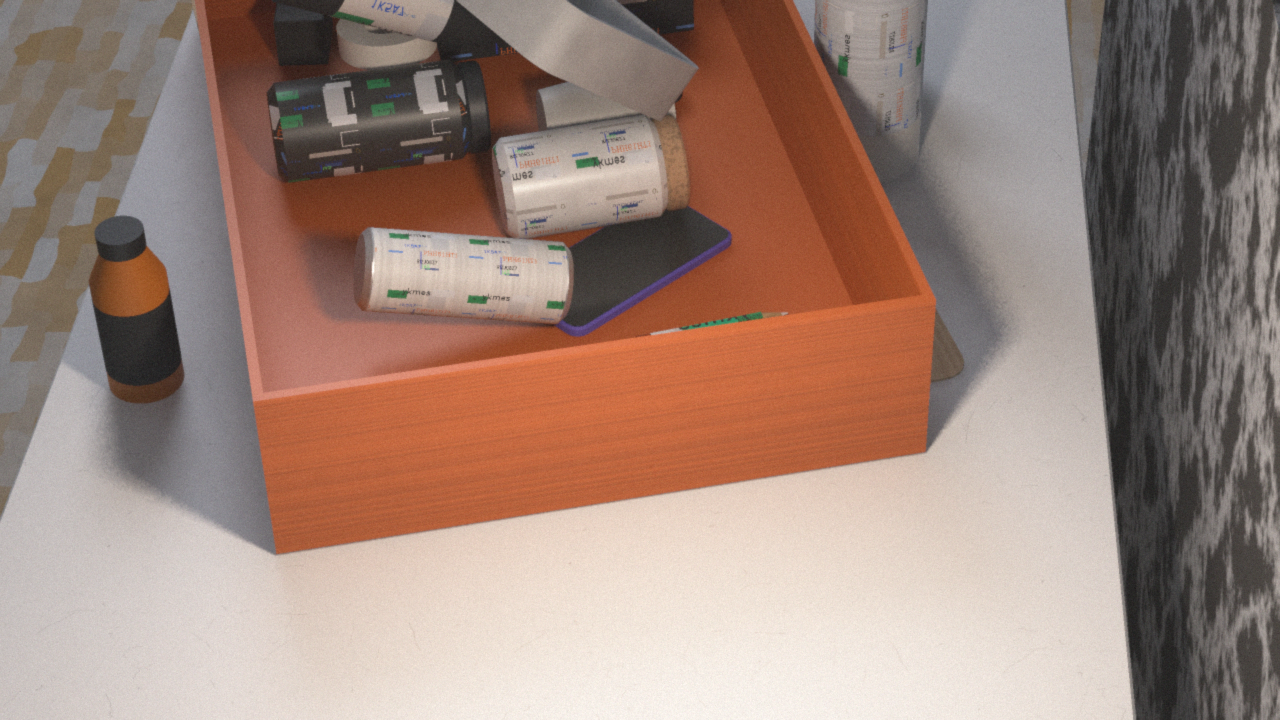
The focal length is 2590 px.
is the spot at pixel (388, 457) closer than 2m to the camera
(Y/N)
Y.
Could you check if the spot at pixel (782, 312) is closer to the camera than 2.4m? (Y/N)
Y.
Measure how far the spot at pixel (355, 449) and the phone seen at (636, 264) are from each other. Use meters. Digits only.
0.30
